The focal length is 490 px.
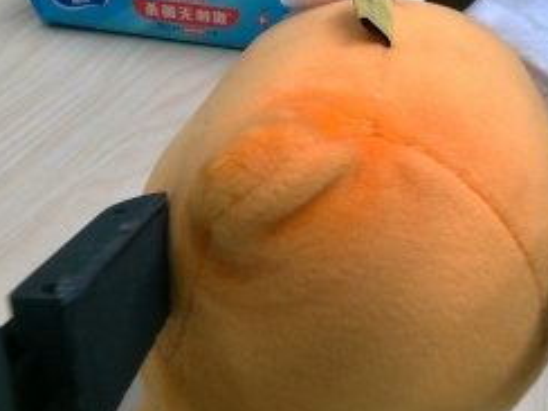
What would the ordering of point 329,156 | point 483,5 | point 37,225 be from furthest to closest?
point 37,225, point 483,5, point 329,156

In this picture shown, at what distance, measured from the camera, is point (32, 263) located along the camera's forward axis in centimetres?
19.3

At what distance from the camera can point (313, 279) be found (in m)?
0.072

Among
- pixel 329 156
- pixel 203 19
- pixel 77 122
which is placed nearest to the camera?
pixel 329 156

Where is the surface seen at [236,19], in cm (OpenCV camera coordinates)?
(-2.1, -10.9, 28.4)

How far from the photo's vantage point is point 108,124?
25.0 centimetres

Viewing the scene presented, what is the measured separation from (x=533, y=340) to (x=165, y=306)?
0.064m

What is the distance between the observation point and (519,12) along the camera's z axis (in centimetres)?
12.8

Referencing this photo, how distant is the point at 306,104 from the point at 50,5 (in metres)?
0.274

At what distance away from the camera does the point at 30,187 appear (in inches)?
8.60

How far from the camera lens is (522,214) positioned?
0.076 meters

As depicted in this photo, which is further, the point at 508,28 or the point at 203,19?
the point at 203,19

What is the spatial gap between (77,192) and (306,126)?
171mm

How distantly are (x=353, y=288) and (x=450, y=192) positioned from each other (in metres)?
0.020

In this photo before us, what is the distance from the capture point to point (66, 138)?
0.791 feet

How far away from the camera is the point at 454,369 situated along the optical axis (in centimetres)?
7.3

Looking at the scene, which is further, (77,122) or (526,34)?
(77,122)

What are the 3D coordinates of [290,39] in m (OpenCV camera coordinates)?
(0.003, -0.031, 0.090)

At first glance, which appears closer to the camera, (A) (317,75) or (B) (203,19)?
(A) (317,75)

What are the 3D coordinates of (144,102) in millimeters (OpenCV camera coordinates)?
(-68, -55, 263)

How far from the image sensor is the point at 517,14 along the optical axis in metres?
0.128

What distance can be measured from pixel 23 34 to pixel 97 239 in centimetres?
27.7
